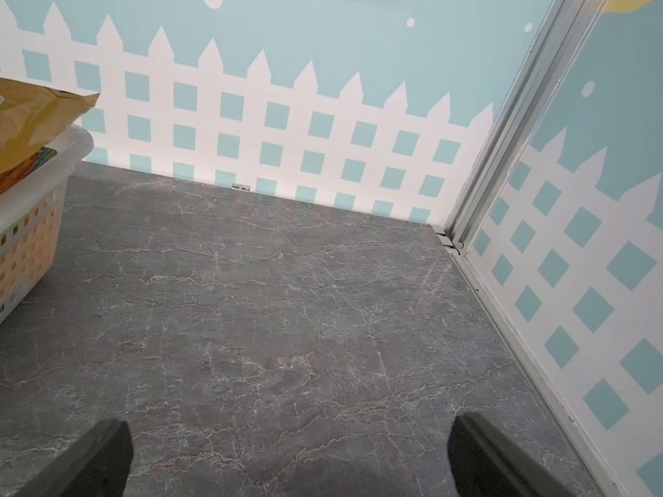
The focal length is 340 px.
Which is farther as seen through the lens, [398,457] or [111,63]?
[111,63]

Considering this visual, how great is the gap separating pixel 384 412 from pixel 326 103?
355 millimetres

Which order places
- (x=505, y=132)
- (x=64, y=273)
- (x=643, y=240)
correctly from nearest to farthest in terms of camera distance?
(x=64, y=273) < (x=643, y=240) < (x=505, y=132)

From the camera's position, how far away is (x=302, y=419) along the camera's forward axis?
231 millimetres

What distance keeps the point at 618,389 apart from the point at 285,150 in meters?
0.42

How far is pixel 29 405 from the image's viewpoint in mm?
184

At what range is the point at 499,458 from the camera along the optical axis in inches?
3.17

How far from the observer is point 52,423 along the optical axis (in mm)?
181

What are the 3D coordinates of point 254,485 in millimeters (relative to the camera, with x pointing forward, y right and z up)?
(192, -45, -127)

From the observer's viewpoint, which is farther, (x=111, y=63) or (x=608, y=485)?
(x=111, y=63)

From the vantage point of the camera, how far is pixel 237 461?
0.653ft

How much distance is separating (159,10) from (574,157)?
1.603ft

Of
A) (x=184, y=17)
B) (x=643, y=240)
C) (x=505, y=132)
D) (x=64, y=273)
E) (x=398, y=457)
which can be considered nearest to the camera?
(x=398, y=457)

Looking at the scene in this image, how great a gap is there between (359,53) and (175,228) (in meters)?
0.30

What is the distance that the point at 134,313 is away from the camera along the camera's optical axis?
0.25 metres

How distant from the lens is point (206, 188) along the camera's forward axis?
43.5 centimetres

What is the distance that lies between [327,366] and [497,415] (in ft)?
0.45

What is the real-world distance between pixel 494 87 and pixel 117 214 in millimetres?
483

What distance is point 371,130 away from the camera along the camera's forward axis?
481 millimetres

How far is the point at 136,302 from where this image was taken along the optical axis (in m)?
0.26

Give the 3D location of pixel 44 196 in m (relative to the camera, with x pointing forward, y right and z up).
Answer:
(0.181, -0.168, 0.028)

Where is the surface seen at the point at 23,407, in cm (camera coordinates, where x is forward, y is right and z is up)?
(18.2, -18.4, -8.9)

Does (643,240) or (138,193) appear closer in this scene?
(643,240)
